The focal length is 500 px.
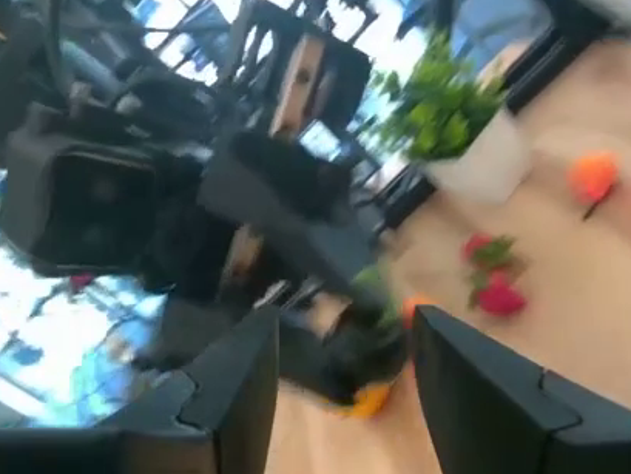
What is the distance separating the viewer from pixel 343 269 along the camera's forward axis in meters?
0.14

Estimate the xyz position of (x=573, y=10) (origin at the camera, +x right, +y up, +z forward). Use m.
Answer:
(0.271, 0.239, 0.528)

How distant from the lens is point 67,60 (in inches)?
8.39

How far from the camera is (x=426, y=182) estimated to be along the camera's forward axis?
1.924ft

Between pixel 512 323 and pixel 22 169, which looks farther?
pixel 512 323

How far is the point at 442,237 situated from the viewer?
1.665 ft

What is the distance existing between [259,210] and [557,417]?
0.378 feet

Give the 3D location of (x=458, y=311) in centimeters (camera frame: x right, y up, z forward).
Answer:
(11.7, -6.1, 41.1)

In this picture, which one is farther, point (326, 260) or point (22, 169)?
point (22, 169)

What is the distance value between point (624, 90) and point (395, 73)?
206mm

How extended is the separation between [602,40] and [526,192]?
0.22 m

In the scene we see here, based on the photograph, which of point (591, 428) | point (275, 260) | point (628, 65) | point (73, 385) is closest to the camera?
point (591, 428)

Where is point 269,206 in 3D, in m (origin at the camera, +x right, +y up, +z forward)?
(-0.015, 0.010, 0.160)

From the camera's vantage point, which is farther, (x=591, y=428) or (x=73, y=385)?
(x=73, y=385)

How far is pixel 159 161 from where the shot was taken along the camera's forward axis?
19.0cm

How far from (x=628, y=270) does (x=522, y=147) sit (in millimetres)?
180

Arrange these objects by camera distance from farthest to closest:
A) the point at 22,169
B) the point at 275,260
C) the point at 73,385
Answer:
the point at 73,385 → the point at 275,260 → the point at 22,169

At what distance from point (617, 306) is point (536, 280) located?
6.9 cm

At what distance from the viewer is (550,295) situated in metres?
0.35

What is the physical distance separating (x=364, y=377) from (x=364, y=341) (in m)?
0.01

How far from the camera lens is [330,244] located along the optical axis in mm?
152

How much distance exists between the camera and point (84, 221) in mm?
174

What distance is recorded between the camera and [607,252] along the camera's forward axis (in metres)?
0.34
